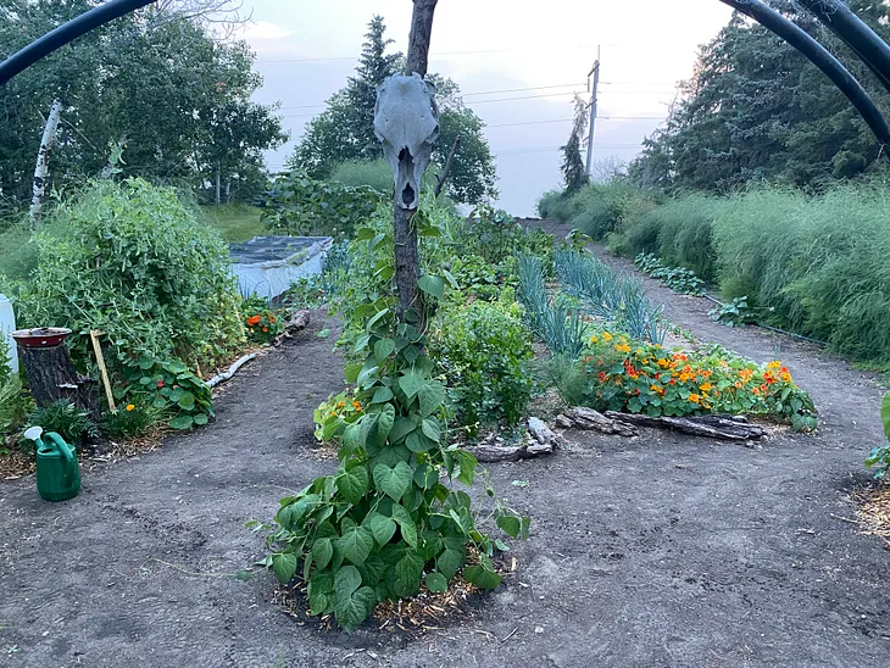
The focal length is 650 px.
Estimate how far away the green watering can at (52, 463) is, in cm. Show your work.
Edge pixels: (40, 426), (58, 501)
Actual size ≈ 40.1 cm
Size in the image = √((58 - 40)² + (501 - 426)²) = 77 px
Distance from the camera = focal length × actual size / size in the image = 650 × 40.1 / 77 = 338.5 cm
